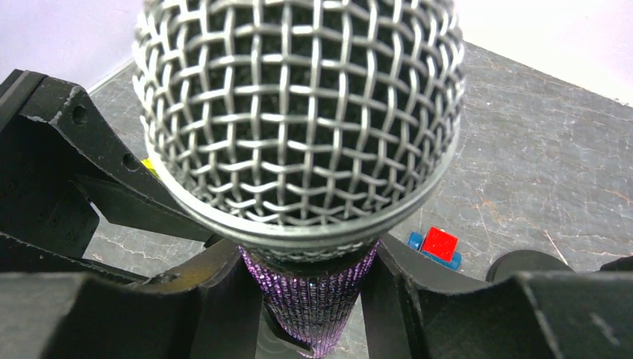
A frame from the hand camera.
what is distance of the spot at pixel (599, 42) to the camera
Depth: 50.4 cm.
Quick one: depth of the spot at pixel (522, 130)?
Close to 49.5 cm.
depth check: the spot at pixel (130, 165) vs the spot at pixel (279, 41), which is farther
The spot at pixel (130, 165), I'd say.
Camera distance of the spot at pixel (345, 273)?
Around 8.9 cm.
Pick the farther one: the spot at pixel (100, 141) or the spot at pixel (375, 214).
The spot at pixel (100, 141) is deeper.
Give the 3D distance separating the spot at pixel (279, 41) and the spot at pixel (599, 42).
roughly 67.1 cm
Length of the straight line joining the spot at pixel (100, 141) and the spot at pixel (130, 165)?
The distance is about 2.0 cm.
Measure the straight-line distance from the spot at pixel (522, 130) to the spot at pixel (345, 273).
About 52.1 cm, straight-line.
